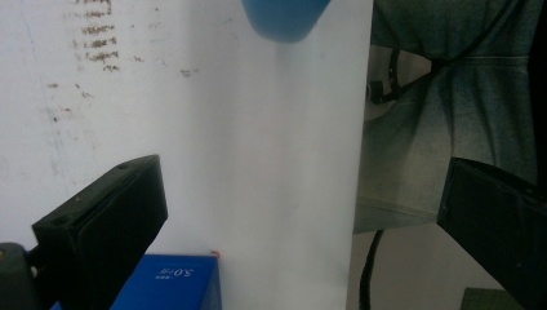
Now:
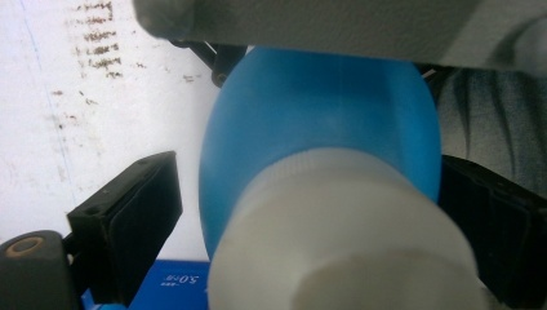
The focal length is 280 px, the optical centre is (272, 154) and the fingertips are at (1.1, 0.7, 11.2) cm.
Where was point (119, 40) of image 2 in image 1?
[117, 34]
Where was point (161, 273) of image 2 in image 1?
[156, 266]
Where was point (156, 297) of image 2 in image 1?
[148, 293]
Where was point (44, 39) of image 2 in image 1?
[41, 31]
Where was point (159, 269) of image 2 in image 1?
[153, 263]
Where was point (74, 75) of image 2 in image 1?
[70, 68]
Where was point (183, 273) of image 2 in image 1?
[178, 266]
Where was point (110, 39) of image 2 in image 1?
[108, 33]
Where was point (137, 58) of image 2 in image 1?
[135, 52]
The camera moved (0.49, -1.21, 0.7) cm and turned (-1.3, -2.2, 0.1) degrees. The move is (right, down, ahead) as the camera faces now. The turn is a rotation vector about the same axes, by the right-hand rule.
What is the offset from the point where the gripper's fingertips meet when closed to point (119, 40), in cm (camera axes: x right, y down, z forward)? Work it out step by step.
In image 1: (117, 34)
Lens distortion: small
With the camera's turn undone = (117, 34) rotated by (1.3, 2.2, -0.1) degrees = (129, 29)
Parallax in y = 29 - 40 = -11 px
Pixels from centre = 29 - 154 = -125 px
Depth = (focal length * move down - pixels from centre * move ahead) / parallax = (280 * (-1.21) - (-125) * 0.7) / (-11) = (-338.8 - (-87.5)) / (-11) = -251.3 / (-11) = 22.8 cm
Right of the camera: about -12.6 cm
Down from the camera: about -9.4 cm
Offset = (right, down, depth) - fingertips = (-12.6, -9.4, 22.8) - (1.1, 0.7, 11.2) = (-13.7, -10.1, 11.6) cm
Would closing now pinch that exact spot? no
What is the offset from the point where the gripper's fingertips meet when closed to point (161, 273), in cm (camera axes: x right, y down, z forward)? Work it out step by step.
In image 1: (156, 266)
Lens distortion: small, but the shift is too small to rely on once the turn is undone
Depth: about 28.0 cm
Right of the camera = (x - centre x) * depth / focal length = (161 - 272) * 28.0 / 280 = -11.1 cm
Down from the camera = (y - centre y) * depth / focal length = (273 - 154) * 28.0 / 280 = 11.9 cm
Offset = (right, down, depth) - fingertips = (-11.1, 11.9, 28.0) - (1.1, 0.7, 11.2) = (-12.2, 11.2, 16.8) cm
Would closing now pinch that exact spot? no
